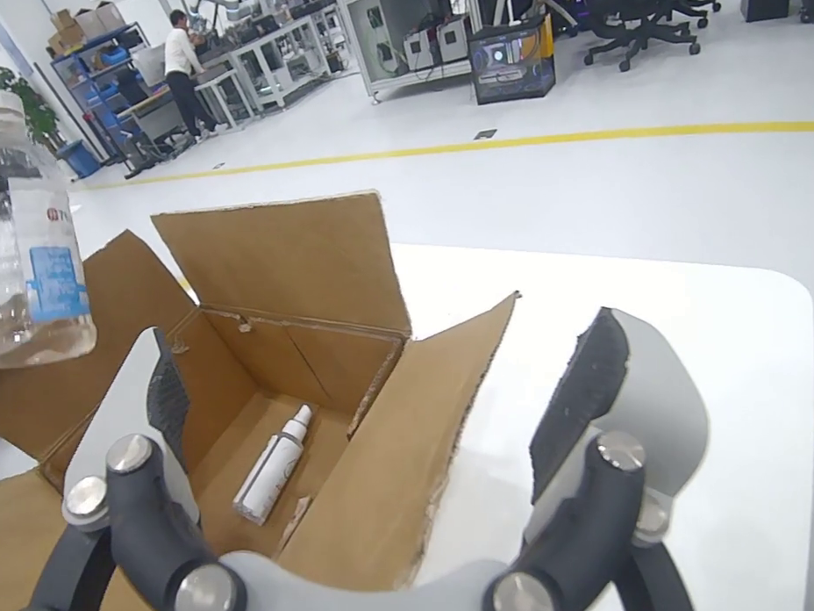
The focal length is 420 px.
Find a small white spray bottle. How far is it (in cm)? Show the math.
Pixel: (275, 468)
Endpoints: (245, 517), (308, 406)
Apparent span = √((308 - 245)² + (517 - 406)²) = 128 px
Real span ≈ 13.9 cm
Distance from the camera = focal length × real span / apparent span = 420 × 13.9 / 128 = 45.6 cm
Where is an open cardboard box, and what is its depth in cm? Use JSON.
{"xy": [286, 279], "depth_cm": 40.2}
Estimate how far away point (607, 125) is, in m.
2.140
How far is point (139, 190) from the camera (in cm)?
434.7
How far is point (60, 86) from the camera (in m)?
5.049
